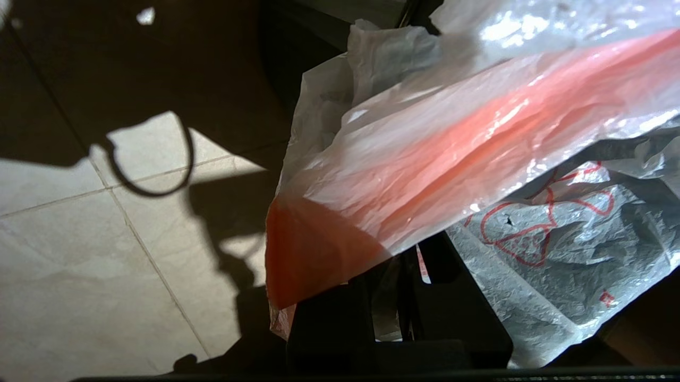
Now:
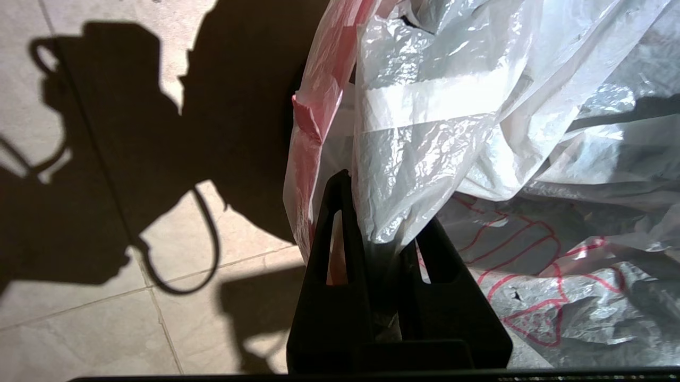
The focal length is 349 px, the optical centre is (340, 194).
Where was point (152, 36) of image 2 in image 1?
out of view
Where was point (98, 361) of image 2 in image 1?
[68, 261]
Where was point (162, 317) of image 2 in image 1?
[129, 219]
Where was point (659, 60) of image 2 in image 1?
out of view
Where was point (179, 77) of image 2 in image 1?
out of view
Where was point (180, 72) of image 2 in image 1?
out of view
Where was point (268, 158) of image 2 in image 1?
[230, 42]
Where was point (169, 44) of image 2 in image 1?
out of view
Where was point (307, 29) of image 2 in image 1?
out of view
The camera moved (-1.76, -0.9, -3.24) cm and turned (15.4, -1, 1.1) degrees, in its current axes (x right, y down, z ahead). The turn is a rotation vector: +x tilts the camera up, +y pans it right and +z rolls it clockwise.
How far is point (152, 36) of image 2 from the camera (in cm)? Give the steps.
Match in image 1: out of view, so can't triangulate
Depth ≈ 30.2 cm
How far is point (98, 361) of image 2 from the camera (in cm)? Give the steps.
Match in image 1: (68, 261)
Lens distortion: small
Without the rotation = (68, 261) rotated by (-15.4, 1, -1.1) degrees = (55, 370)
Disparity in x = 55 − 98 = -43 px
Pixels from centre = 55 − 340 = -285 px
Depth = (focal length × move right − pixels from centre × move ahead) / disparity = (349 × (-1.76) − (-285) × (-3.24)) / (-43) = (-614.24 − 923.4) / (-43) = -1537.64 / (-43) = 35.8 cm
